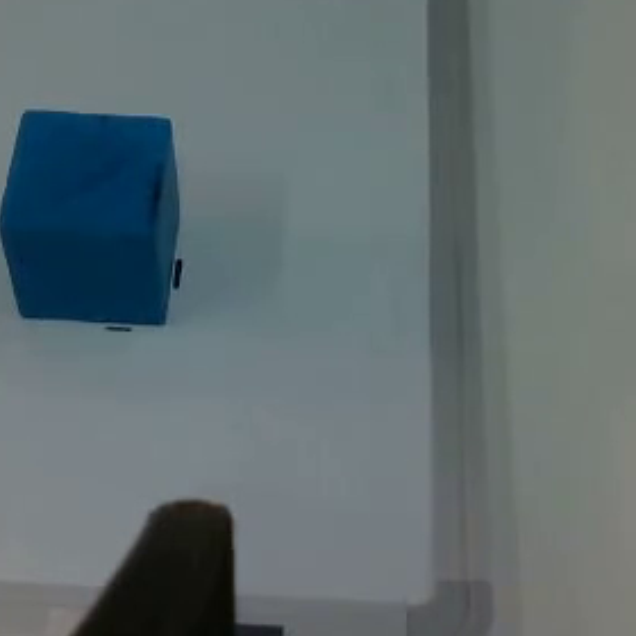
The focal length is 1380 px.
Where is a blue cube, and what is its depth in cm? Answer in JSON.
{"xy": [89, 216], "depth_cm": 42.7}
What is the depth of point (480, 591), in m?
0.402
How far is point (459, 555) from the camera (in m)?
0.410
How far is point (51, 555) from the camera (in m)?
0.409
